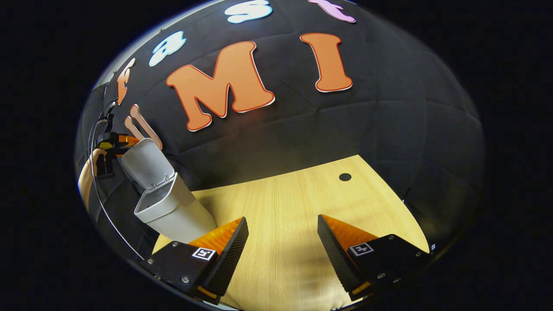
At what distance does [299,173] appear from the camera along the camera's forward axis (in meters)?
0.677

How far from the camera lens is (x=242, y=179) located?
2.274 feet

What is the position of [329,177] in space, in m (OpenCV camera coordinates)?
(0.243, 0.095, 0.597)

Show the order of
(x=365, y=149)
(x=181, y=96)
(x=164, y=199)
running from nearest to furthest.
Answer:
(x=164, y=199)
(x=181, y=96)
(x=365, y=149)

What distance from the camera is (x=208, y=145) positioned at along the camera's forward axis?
0.542 metres

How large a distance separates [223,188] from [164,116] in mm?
536

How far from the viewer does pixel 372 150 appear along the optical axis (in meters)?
0.609

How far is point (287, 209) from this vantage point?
0.523m

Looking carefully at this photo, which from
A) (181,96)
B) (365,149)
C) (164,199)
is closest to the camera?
(164,199)

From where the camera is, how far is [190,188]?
2.405 feet

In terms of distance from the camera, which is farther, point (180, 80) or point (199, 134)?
point (199, 134)

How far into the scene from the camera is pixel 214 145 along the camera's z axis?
1.779ft

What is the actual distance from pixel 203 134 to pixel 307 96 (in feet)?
1.430

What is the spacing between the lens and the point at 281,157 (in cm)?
61.2

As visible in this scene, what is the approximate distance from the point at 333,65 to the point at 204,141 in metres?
0.609

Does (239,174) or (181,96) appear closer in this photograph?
(181,96)

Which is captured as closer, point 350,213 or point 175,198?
point 175,198

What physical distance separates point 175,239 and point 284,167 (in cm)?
59.9

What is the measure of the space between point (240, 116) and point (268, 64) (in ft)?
0.772

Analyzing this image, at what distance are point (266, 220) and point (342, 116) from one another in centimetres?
55.8

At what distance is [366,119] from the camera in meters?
0.494

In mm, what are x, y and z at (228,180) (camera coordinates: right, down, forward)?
(-254, 128, 697)

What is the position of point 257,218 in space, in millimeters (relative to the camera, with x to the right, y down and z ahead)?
(-78, 274, 519)
